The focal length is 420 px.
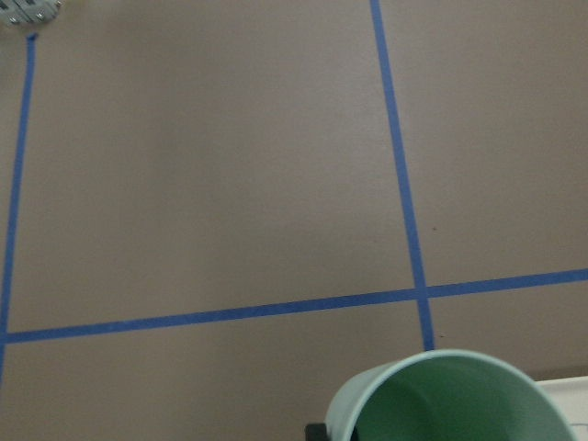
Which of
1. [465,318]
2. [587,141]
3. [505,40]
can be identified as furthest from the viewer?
[505,40]

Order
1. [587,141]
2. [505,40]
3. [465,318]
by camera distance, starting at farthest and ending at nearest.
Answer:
[505,40] → [587,141] → [465,318]

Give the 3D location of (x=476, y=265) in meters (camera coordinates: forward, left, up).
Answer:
(0.376, -0.161, -0.041)

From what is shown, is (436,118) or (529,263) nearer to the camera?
(529,263)

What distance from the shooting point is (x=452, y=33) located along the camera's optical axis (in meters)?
0.444

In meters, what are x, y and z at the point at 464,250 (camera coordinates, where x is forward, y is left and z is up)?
(0.380, -0.153, -0.028)

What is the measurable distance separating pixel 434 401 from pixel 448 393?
0.053 feet

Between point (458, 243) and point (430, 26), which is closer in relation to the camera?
point (458, 243)

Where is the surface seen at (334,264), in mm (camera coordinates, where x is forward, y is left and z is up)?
(390, -37, -42)

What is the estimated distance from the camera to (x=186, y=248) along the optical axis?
41.0cm

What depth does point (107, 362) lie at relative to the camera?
1.270 ft

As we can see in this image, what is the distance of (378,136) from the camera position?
0.421 metres

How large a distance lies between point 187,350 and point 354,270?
0.167 meters

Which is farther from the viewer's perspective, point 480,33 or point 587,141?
point 480,33

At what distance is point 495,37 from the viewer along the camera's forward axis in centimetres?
43.7

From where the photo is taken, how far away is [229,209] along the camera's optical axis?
41.6 cm

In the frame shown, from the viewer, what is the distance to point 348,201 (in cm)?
40.5

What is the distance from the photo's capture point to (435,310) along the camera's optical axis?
369mm

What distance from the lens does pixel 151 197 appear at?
429 millimetres

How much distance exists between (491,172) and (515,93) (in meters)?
0.089

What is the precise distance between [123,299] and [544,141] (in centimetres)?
42.6

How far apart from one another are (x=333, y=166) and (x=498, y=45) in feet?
0.702

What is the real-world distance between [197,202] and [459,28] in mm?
328
